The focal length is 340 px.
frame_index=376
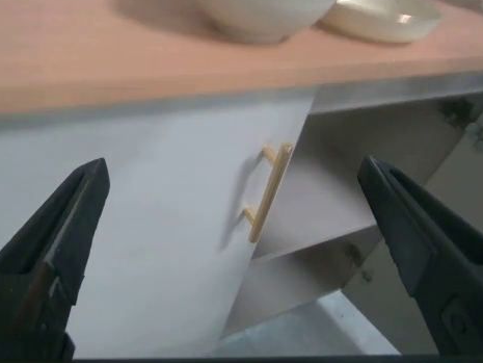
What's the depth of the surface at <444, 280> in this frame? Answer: 84mm
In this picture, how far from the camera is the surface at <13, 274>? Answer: 70mm
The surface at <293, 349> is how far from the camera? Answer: 877mm
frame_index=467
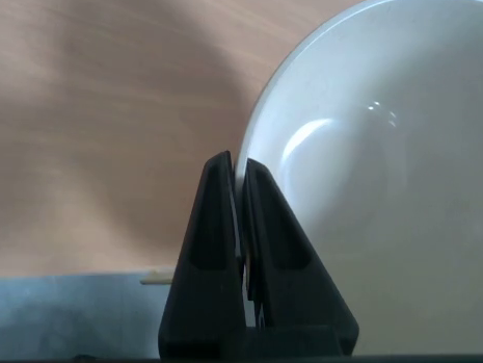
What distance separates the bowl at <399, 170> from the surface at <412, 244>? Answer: 35mm
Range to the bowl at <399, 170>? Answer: 168mm
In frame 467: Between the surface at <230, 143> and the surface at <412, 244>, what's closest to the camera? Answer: The surface at <412, 244>
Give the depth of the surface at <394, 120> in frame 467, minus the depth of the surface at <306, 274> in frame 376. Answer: -737mm
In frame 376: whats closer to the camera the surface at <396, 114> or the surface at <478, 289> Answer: The surface at <478, 289>
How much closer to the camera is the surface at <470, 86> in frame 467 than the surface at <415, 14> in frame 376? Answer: 255mm
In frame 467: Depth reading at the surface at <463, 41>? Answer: 134mm
